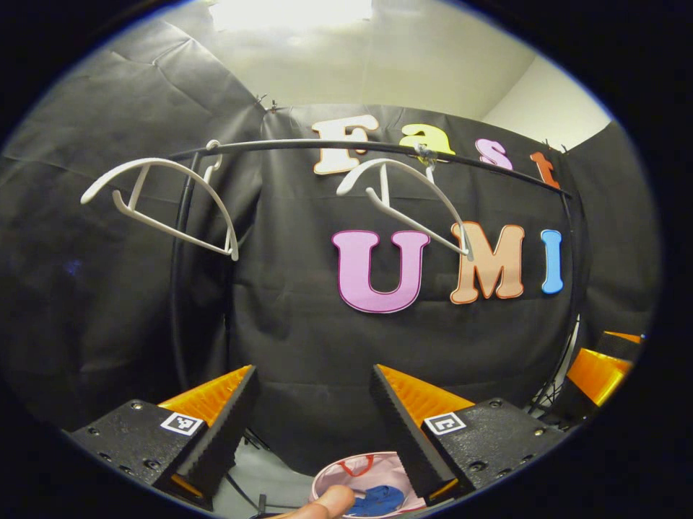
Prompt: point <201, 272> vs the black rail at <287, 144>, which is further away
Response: point <201, 272>

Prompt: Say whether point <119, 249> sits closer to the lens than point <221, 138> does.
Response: yep

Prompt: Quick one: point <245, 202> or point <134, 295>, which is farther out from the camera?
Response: point <245, 202>

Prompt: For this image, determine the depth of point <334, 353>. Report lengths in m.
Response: 0.661

